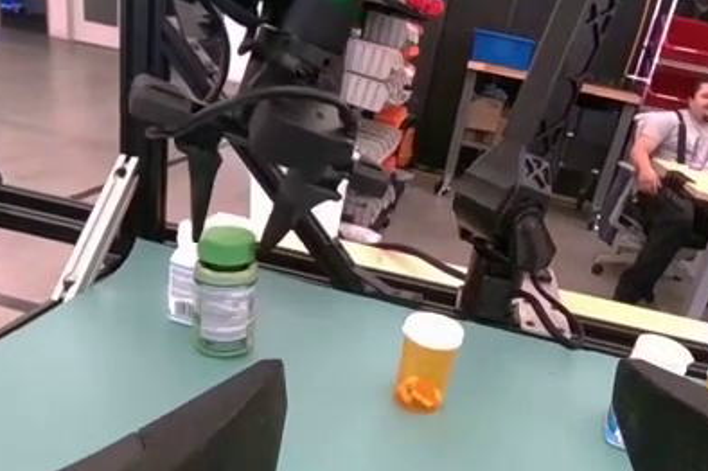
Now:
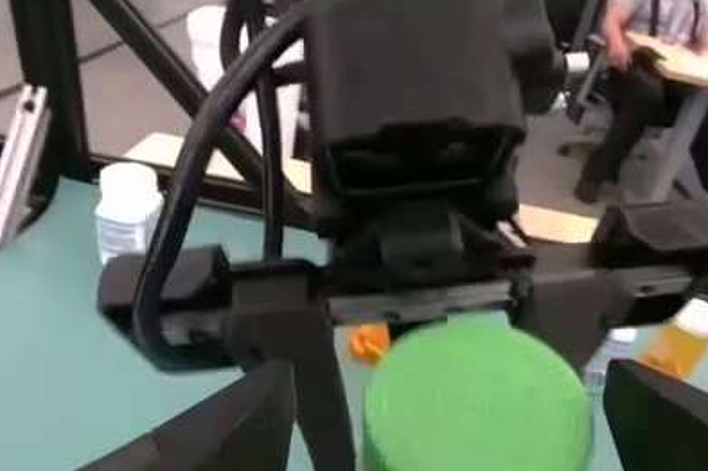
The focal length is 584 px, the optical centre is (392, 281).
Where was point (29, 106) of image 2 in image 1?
[121, 172]
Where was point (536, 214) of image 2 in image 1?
[575, 297]
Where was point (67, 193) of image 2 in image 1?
[142, 252]
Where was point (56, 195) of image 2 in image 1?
[131, 253]
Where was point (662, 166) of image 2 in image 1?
[696, 287]
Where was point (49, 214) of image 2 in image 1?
[123, 269]
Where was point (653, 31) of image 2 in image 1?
[680, 159]
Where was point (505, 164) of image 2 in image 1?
moved
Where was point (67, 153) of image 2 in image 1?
[146, 217]
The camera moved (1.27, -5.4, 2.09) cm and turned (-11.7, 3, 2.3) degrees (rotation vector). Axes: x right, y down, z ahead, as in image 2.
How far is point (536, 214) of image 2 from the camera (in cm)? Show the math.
Match in image 1: (575, 297)
Lens distortion: small
With the camera's turn undone = (575, 297) rotated by (11.7, -3, -2.3) degrees = (543, 170)
Disparity in y = 170 - 214 = -44 px
Pixels from centre = 170 - 281 = -111 px
Depth = (focal length * move down - pixels from centre * move ahead) / disparity = (584 * (-5.4) - (-111) * 2.09) / (-44) = (-3153.6 - (-231.99)) / (-44) = -2921.61 / (-44) = 66.4 cm
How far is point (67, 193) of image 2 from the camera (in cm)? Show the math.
Match in image 1: (142, 252)
Lens distortion: small
With the camera's turn undone = (142, 252) rotated by (11.7, -3, -2.3) degrees = (93, 139)
Disparity in y = 139 - 193 = -54 px
Pixels from centre = 139 - 281 = -142 px
Depth = (focal length * move down - pixels from centre * move ahead) / disparity = (584 * (-5.4) - (-142) * 2.09) / (-54) = (-3153.6 - (-296.78)) / (-54) = -2856.82 / (-54) = 52.9 cm
